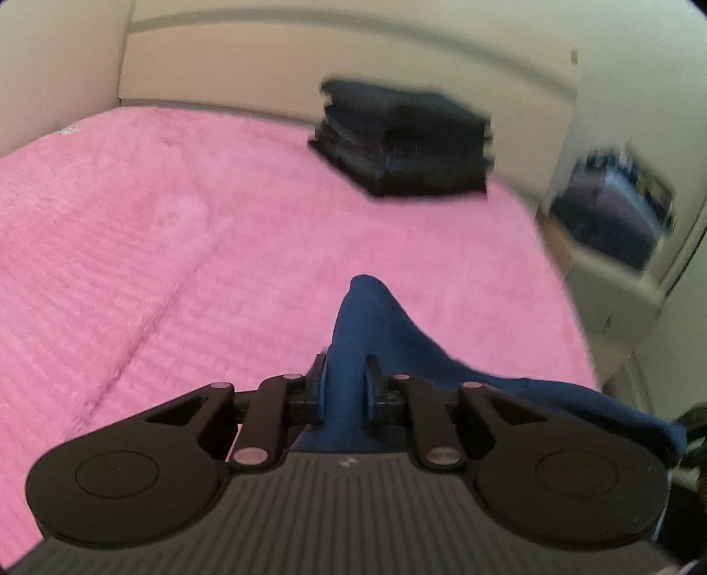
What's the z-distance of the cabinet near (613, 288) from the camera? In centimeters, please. Around 63.1 centimeters.
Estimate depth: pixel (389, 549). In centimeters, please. Around 4.0 centimeters.
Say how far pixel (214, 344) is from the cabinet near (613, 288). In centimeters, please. Around 85.7 centimeters.
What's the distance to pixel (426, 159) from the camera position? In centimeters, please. Around 57.7 centimeters.
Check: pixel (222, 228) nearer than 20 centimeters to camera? No.
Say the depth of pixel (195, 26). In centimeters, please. Around 71.8 centimeters.
